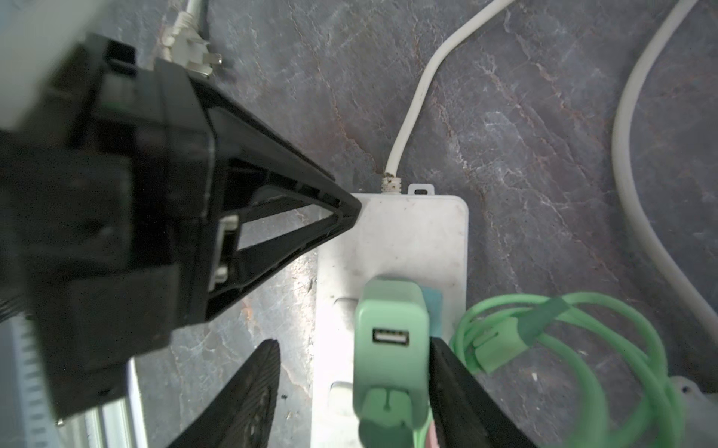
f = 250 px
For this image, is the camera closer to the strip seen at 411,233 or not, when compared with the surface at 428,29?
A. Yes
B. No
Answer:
A
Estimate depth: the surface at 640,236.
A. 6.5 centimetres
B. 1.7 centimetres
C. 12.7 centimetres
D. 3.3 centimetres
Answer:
C
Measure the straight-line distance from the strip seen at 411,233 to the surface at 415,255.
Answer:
1.1 centimetres.
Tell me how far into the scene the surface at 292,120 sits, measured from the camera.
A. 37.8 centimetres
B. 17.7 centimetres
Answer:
B
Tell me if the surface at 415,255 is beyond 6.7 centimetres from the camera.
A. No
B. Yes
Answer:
B
